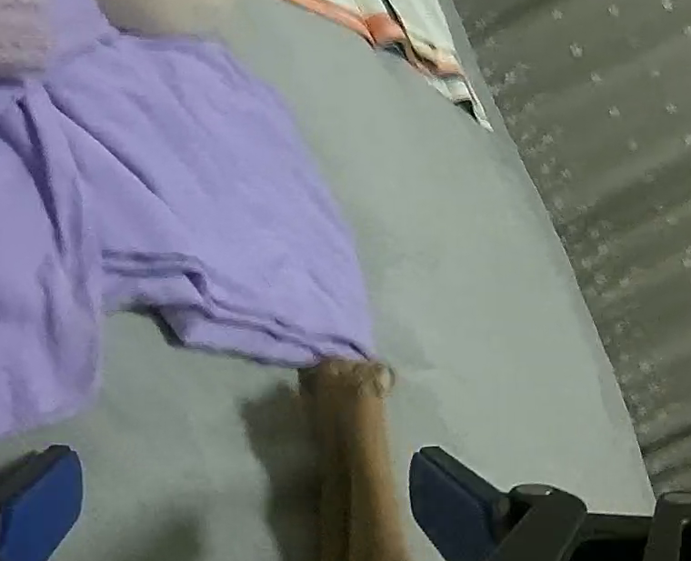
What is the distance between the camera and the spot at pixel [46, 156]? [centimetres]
Approximately 16.9 centimetres
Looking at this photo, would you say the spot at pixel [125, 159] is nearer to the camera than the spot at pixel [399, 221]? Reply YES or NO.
YES
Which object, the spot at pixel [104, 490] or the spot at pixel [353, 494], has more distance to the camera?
The spot at pixel [353, 494]
